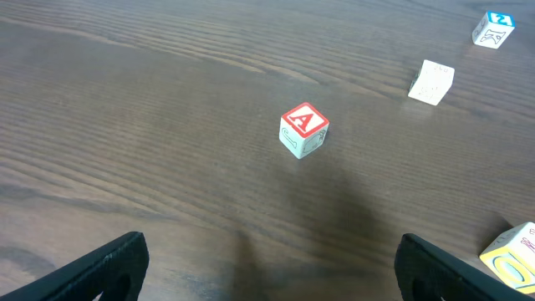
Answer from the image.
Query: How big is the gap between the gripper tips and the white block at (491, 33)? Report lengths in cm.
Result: Approximately 40.6 cm
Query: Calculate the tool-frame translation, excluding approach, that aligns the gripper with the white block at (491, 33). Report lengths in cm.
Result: 27.4 cm to the right, then 5.8 cm up
